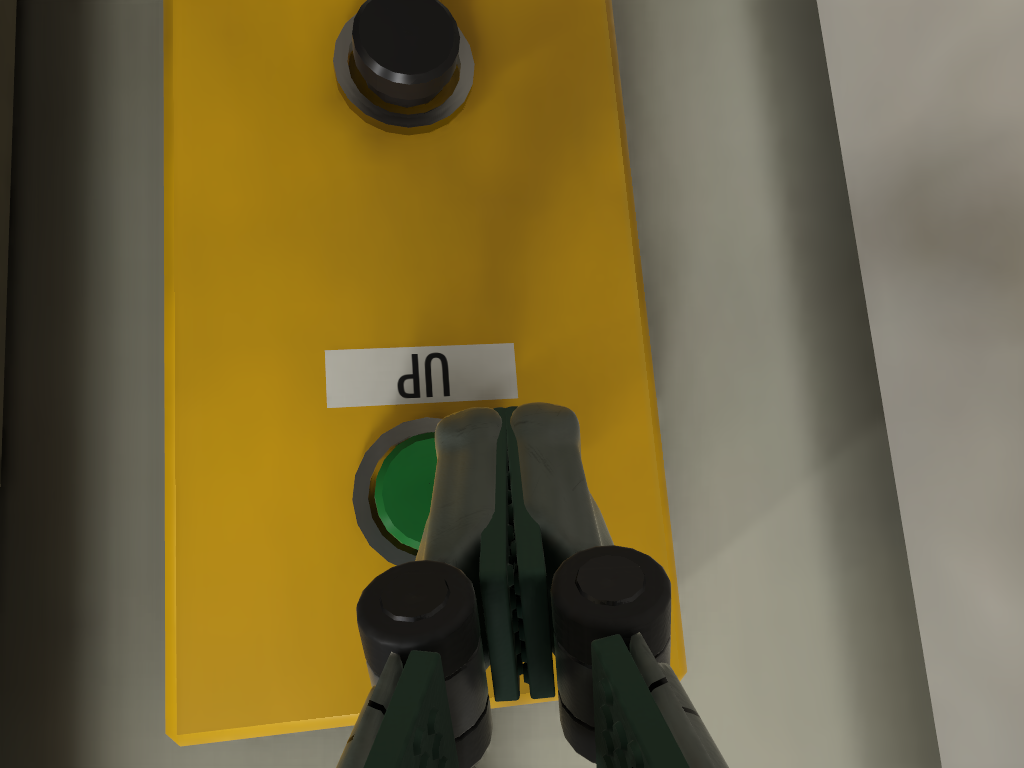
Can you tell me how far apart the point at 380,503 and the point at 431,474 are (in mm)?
12

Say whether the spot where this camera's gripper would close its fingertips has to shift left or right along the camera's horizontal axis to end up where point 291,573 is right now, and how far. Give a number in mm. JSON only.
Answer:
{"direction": "left", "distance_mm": 50}

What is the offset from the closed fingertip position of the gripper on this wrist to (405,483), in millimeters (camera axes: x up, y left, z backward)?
(-1, 23, -37)

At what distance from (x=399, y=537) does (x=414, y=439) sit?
0.021 m

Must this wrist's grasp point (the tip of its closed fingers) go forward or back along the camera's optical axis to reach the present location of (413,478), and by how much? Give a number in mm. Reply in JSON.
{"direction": "forward", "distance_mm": 37}

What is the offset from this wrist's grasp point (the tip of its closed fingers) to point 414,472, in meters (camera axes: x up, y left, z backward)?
(0.002, 0.021, -0.038)

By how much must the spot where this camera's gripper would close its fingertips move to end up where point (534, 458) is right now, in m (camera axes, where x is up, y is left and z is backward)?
(0.009, -0.003, 0.011)

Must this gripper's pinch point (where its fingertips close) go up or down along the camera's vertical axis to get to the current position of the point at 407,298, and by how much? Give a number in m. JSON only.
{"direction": "up", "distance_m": 0.042}

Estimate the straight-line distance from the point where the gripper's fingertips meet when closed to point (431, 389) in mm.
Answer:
65

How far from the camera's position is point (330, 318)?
19.3 centimetres

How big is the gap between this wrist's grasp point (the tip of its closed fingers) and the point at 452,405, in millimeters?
63

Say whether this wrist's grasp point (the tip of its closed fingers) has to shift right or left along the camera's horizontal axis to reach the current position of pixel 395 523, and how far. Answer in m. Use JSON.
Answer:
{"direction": "left", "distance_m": 0.025}

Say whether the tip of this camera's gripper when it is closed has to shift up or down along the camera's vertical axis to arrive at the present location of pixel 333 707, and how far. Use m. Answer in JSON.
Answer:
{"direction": "down", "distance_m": 0.051}

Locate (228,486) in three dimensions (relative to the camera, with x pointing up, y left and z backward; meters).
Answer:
(-0.023, 0.065, -0.182)

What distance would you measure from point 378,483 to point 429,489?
0.036 ft

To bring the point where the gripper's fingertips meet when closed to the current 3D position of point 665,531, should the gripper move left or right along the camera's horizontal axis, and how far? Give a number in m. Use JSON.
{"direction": "right", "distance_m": 0.038}

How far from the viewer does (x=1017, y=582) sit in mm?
169

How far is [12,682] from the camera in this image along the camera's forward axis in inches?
8.99

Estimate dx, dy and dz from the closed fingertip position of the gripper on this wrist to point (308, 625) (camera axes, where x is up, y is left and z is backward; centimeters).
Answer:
(-3.3, 4.6, -4.4)

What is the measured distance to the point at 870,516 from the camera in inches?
11.14
